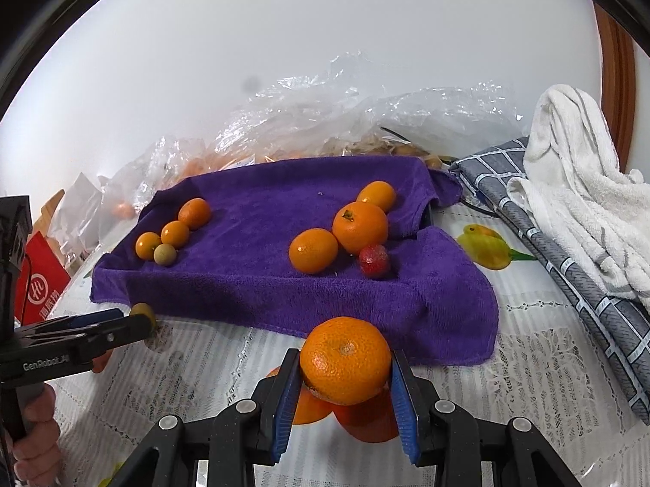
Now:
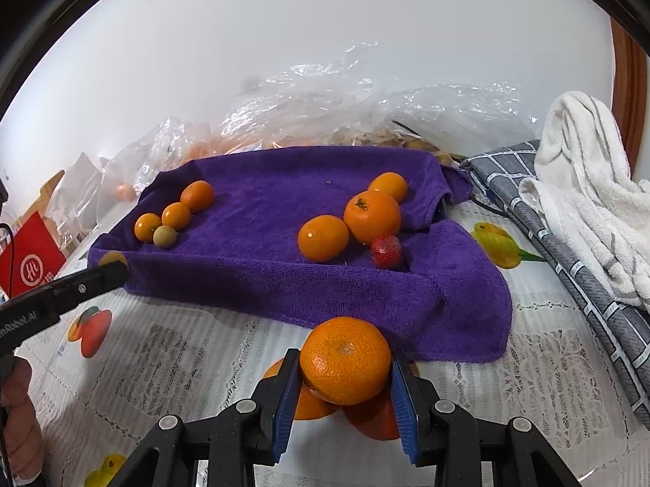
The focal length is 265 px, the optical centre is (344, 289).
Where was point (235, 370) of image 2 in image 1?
[234, 379]
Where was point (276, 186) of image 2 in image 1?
[270, 200]
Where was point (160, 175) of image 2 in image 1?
[157, 194]
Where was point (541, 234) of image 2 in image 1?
[530, 233]
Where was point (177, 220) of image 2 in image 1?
[176, 238]
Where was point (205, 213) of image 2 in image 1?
[203, 229]
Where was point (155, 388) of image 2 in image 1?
[161, 399]
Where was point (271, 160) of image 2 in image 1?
[265, 174]
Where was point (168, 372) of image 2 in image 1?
[172, 384]
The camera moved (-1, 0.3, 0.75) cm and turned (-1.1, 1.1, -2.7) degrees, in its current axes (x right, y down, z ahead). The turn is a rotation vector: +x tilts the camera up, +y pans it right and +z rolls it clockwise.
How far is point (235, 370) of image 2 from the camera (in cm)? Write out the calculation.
Same point in image 1: (234, 379)
Lens distortion: too large to triangulate
Depth by eye ≈ 13.7 cm
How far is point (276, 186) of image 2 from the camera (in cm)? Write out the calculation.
Same point in image 1: (270, 200)
Lens distortion: too large to triangulate
Depth by eye ≈ 27.9 cm
